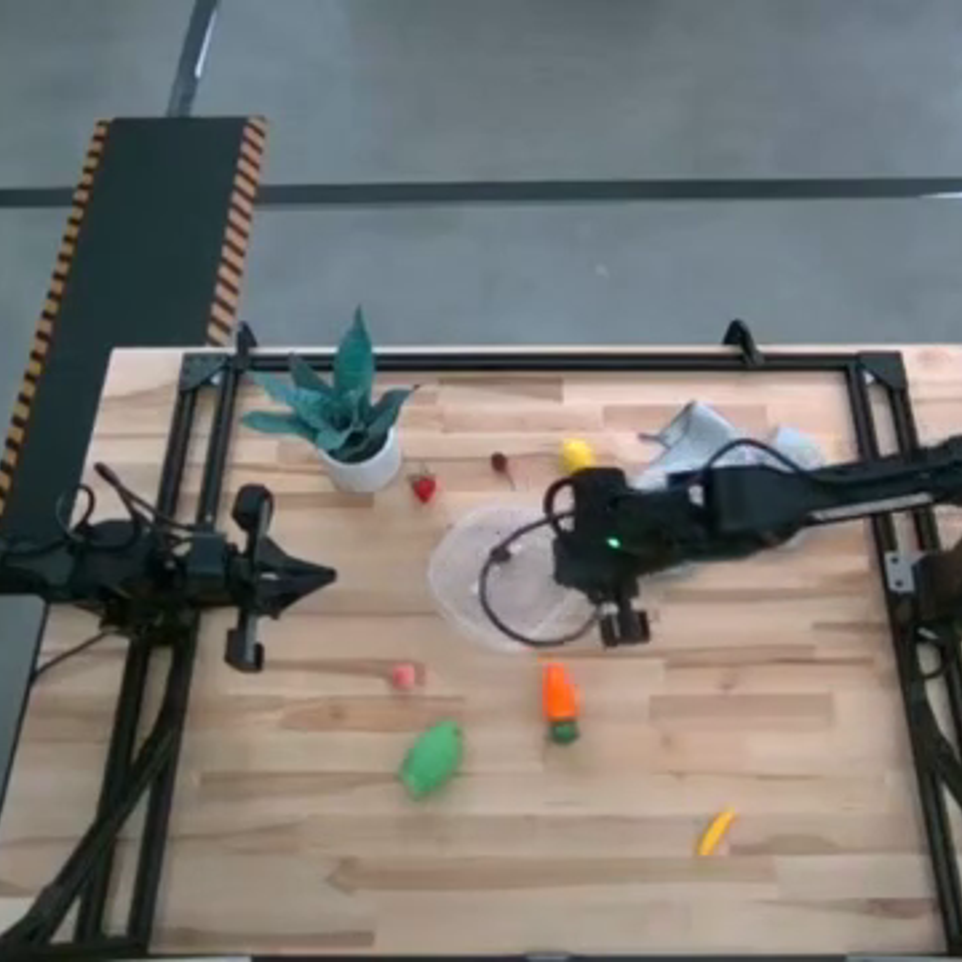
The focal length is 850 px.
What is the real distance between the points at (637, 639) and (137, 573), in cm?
48.1
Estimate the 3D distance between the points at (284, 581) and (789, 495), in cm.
48.8
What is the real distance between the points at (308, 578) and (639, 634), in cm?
33.5
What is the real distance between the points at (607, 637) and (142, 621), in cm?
49.8
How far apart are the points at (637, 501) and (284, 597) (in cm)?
38.4
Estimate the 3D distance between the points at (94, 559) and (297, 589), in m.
0.187
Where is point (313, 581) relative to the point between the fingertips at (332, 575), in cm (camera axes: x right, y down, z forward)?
-1.7, 0.4, -1.0
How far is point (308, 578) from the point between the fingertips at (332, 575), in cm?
2.4
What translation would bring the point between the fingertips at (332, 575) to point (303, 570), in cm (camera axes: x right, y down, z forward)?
-2.8, -0.6, -0.7
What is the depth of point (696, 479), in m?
0.767
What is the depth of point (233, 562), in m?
0.847
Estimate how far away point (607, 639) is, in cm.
83.9
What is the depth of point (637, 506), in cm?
71.9
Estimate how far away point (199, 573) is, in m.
0.786
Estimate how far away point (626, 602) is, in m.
0.856
